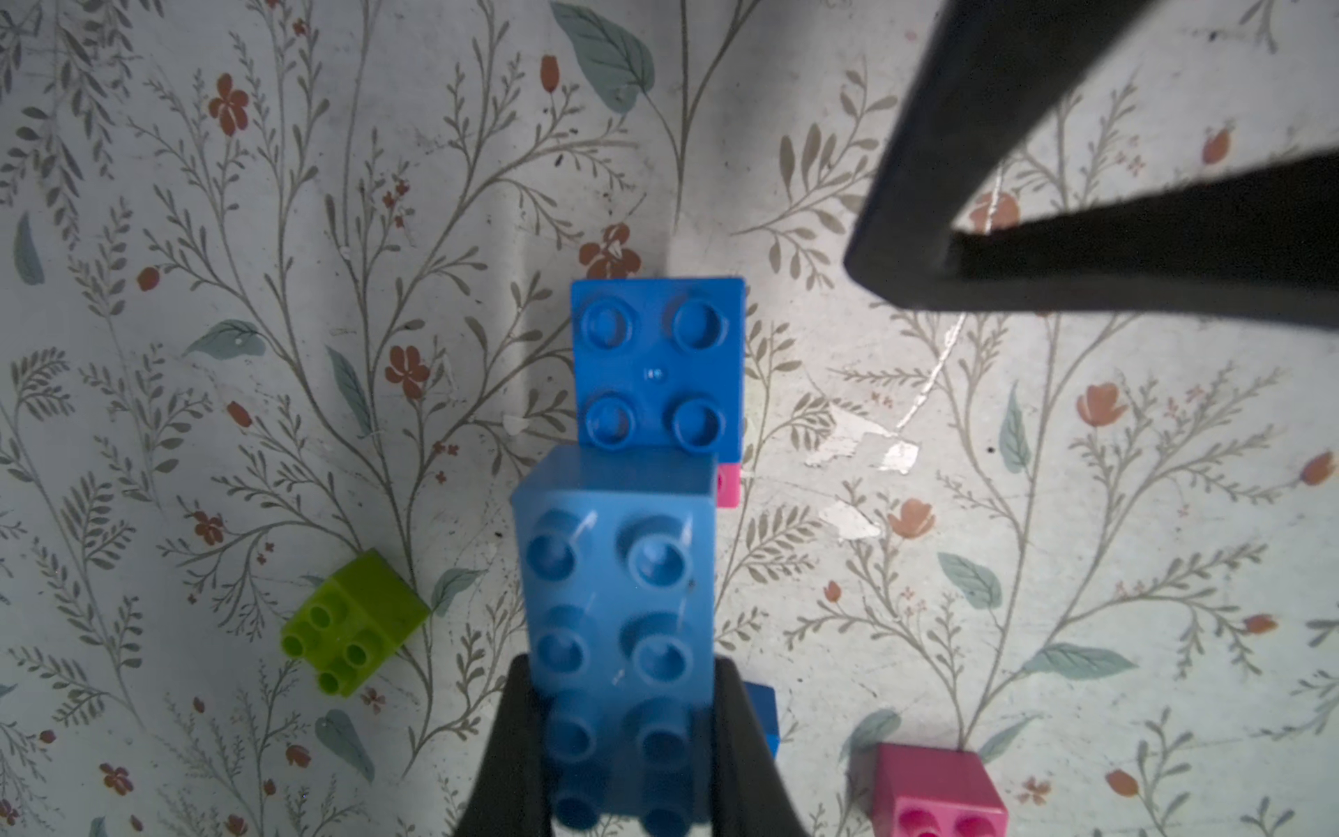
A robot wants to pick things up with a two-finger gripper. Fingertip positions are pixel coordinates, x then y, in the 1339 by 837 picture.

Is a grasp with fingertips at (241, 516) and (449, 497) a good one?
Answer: No

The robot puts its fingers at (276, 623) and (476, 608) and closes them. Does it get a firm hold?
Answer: Yes

